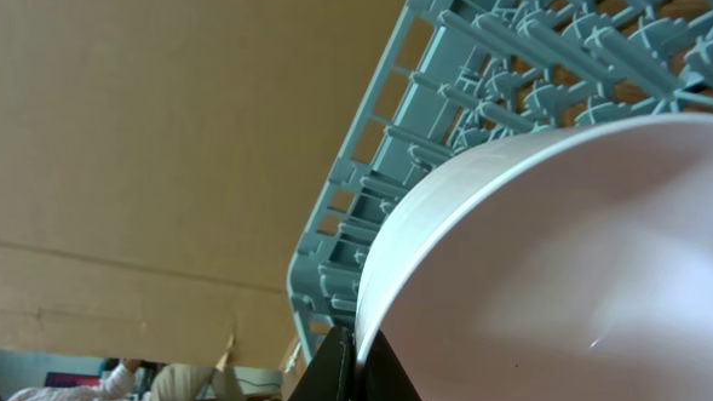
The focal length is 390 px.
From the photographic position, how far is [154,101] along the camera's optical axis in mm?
423

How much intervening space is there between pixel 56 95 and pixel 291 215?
0.28 m

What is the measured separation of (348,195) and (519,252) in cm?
31.8

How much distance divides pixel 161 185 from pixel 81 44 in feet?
0.53

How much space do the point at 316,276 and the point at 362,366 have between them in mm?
401

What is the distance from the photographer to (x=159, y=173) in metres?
0.45

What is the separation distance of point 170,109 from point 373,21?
0.828ft

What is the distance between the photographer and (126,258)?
478 millimetres

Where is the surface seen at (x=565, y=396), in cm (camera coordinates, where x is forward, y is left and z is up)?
(14.0, -7.6, -7.1)

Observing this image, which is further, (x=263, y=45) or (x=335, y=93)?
(x=335, y=93)

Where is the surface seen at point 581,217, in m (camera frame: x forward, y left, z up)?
(0.126, -0.072, -0.005)

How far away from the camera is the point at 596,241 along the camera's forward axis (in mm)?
131

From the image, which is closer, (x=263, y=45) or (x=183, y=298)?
(x=263, y=45)

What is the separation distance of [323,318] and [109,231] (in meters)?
0.27

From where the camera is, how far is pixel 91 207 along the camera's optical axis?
0.44 meters

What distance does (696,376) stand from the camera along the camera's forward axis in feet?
0.41

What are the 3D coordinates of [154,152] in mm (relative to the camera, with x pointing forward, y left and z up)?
(443, 228, 54)

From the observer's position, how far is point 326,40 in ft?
1.50

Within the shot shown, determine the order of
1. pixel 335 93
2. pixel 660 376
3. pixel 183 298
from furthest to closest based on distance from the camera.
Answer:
pixel 183 298 > pixel 335 93 > pixel 660 376

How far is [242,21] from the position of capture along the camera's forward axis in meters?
0.42

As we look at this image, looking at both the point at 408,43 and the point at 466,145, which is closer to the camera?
the point at 466,145

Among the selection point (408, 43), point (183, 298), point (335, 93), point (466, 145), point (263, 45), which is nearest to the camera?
point (466, 145)

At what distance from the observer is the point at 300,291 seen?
44.8 centimetres
